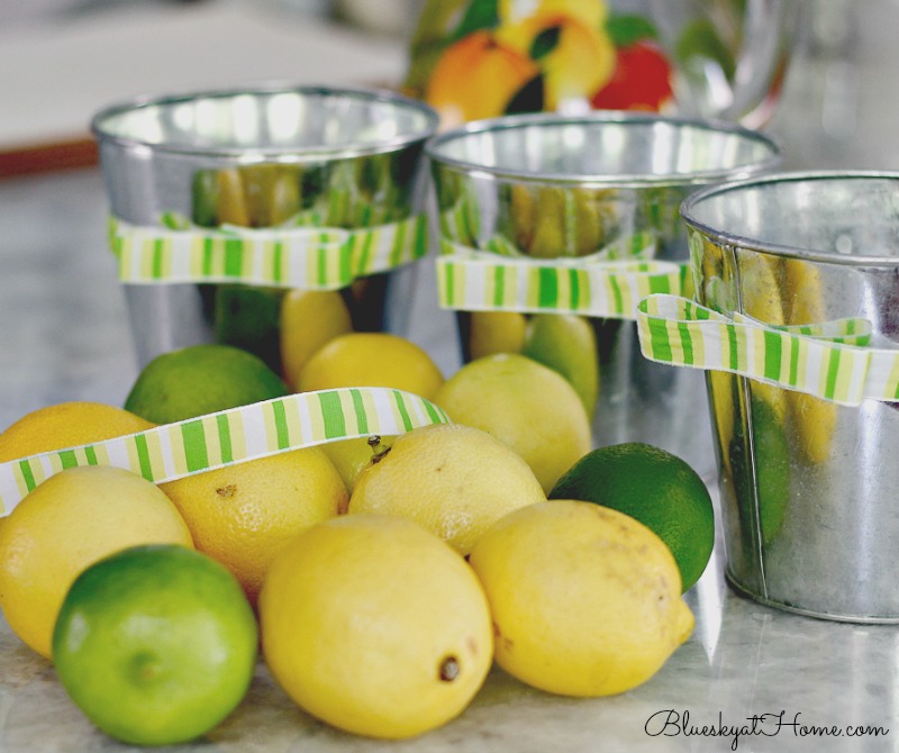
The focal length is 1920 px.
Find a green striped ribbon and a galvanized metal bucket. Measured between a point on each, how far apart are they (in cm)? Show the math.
Green striped ribbon: pixel (264, 252), depth ~ 71.7 cm
Galvanized metal bucket: pixel (581, 229), depth ~ 66.7 cm
Difference in the image plane ~ 11.5 cm
Depth difference = 71.7 - 66.7 = 5.0 cm
Distance = sqrt(difference in the image plane**2 + depth difference**2) = sqrt(11.5**2 + 5.0**2) = 12.5 cm
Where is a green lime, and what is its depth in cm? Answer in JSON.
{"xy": [650, 498], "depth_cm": 59.0}
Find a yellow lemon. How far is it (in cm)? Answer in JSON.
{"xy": [374, 627], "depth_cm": 52.2}
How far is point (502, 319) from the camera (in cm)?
69.5
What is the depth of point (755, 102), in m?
0.85
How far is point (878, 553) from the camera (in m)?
0.58
